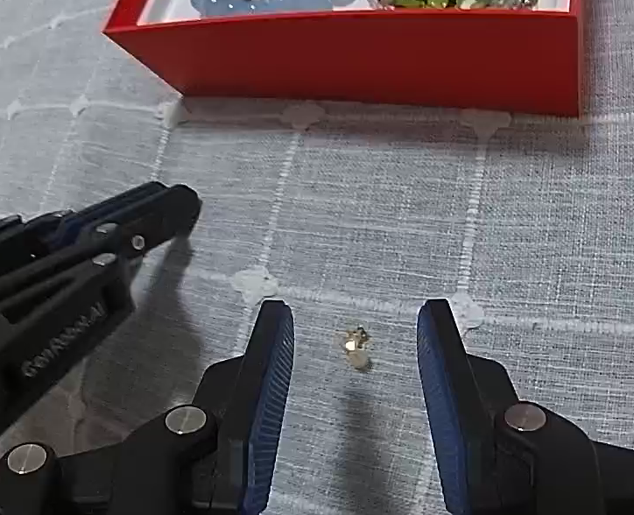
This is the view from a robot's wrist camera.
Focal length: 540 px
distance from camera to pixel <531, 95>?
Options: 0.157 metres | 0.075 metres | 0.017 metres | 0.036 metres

0.157 metres

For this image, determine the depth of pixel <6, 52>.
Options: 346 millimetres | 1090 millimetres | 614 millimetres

346 millimetres

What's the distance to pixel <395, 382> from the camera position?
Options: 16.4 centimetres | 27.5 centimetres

16.4 centimetres

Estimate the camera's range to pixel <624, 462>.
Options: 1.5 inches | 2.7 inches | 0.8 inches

2.7 inches

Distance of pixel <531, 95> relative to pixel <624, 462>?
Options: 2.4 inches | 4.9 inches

4.9 inches

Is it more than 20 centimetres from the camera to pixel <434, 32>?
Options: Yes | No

No

